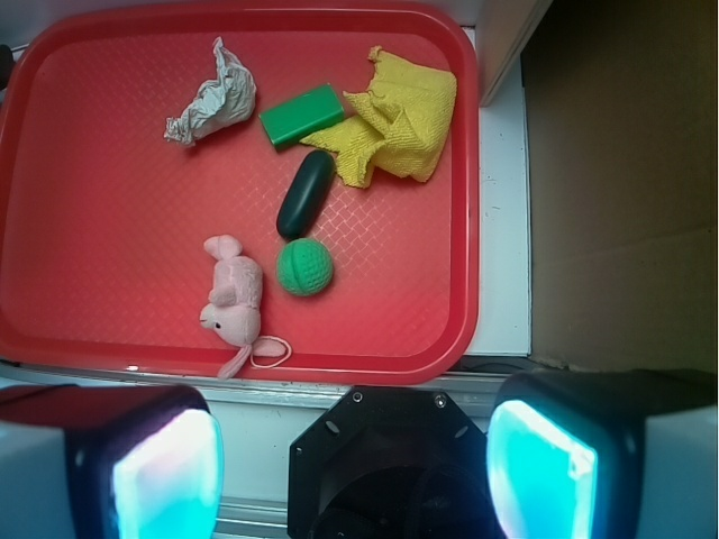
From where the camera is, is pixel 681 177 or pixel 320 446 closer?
pixel 681 177

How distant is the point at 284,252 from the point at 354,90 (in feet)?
0.498

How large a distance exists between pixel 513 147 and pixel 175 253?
0.292m

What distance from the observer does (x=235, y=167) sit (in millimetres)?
300

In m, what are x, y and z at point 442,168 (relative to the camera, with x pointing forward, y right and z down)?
(0.297, 0.081, -0.085)

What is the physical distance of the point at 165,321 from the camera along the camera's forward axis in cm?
29.2

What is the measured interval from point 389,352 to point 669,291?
0.586ft

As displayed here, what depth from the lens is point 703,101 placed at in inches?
5.43

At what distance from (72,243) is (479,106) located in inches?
14.26

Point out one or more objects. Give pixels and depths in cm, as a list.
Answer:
- ball (305, 266): 25.9 cm
- pickle (306, 192): 27.8 cm
- block (301, 113): 28.8 cm
- cloth (393, 129): 24.4 cm
- bunny (234, 298): 25.6 cm

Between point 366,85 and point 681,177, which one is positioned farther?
point 366,85

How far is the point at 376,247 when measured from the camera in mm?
292

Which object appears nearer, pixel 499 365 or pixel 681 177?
pixel 681 177

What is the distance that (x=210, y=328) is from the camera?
0.261 metres

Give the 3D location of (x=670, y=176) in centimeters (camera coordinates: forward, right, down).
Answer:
(16.2, 15.6, -4.7)

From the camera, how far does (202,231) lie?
0.973 feet

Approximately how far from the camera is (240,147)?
302 mm

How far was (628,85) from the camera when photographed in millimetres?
186
